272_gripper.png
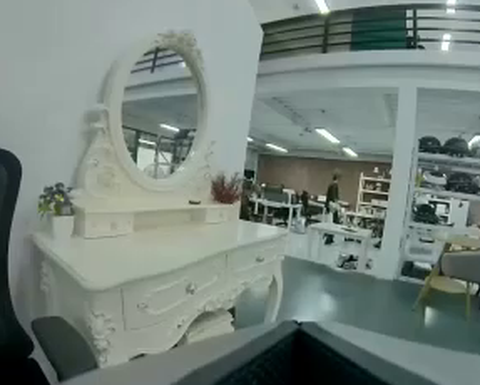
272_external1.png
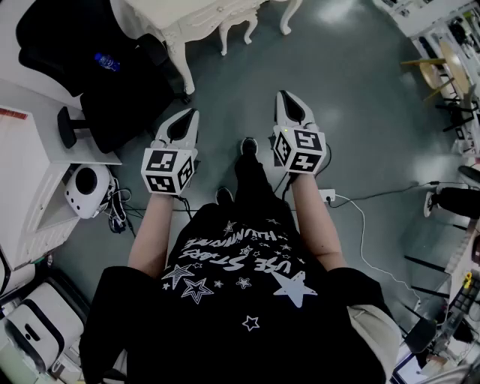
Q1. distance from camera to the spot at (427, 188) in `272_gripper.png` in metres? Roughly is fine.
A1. 2.4

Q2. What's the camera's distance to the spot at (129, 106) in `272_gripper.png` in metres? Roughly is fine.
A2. 0.9

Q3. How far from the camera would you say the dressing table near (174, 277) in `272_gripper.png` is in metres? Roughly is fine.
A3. 0.6

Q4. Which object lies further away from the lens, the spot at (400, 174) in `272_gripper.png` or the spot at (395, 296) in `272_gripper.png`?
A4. spot at (400, 174) in `272_gripper.png`

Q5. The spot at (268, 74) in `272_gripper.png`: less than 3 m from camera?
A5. no

